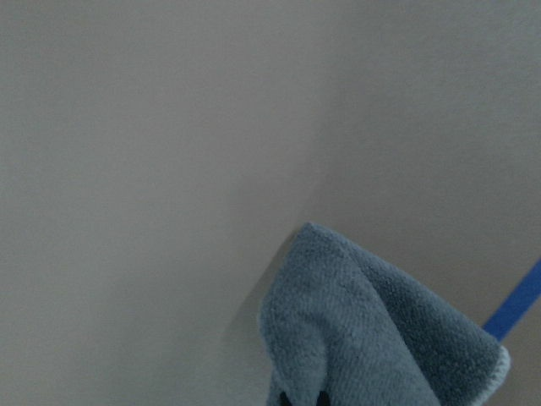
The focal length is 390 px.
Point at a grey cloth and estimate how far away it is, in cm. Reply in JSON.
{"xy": [356, 334], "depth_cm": 15.0}
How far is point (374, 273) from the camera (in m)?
0.174
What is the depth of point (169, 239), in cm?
21.3
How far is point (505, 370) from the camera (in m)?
0.160
